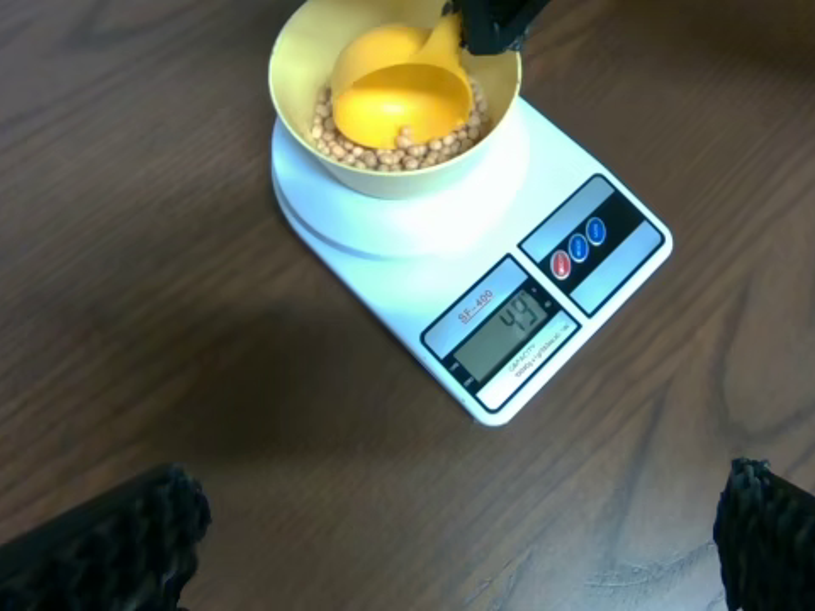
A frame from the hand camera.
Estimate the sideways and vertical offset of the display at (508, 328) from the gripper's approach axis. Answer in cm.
2.2 cm right / 6.4 cm down

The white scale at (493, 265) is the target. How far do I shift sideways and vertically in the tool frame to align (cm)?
1.5 cm right / 3.7 cm down

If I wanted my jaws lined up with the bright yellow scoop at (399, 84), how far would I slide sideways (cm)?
2.9 cm left

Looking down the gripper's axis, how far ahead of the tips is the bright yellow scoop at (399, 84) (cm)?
roughly 19.0 cm

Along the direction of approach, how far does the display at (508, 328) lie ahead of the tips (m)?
roughly 0.181 m

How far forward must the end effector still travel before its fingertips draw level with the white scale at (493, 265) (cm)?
roughly 20.2 cm

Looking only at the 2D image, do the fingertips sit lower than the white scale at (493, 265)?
yes

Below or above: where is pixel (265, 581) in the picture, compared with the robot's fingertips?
below

